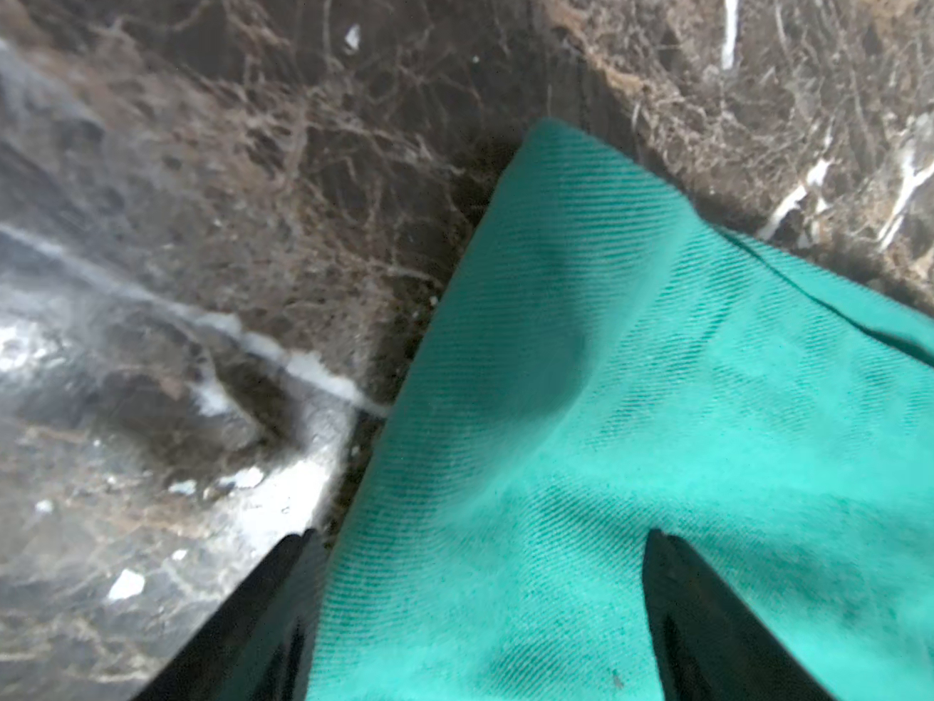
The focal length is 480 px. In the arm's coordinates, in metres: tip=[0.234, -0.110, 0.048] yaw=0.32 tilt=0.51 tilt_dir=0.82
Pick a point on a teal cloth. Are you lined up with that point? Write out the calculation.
Teal cloth: at (654, 376)
Going straight down, the gripper lands at: (450, 500)
Error right in the image ≈ 0.065 m
Error up in the image ≈ 0.015 m
Image right, in the arm's axes = (cos(yaw), sin(yaw)) = (cos(0.32), sin(0.32)) = (0.949, 0.315)
Image up, in the arm's axes = (-sin(yaw), cos(yaw)) = (-0.315, 0.949)
Move = error right * image right + error up * image up = 0.065 * (0.949, 0.315) + 0.015 * (-0.315, 0.949) = (0.057, 0.035) m
New position = tip + move = (0.234, -0.110) + (0.057, 0.035) = (0.291, -0.075) m
Distance to move = sqrt(0.057^2 + 0.035^2) = 0.067 m
Lined up (within 0.02 m)? 0.067 >= 0.02, so no
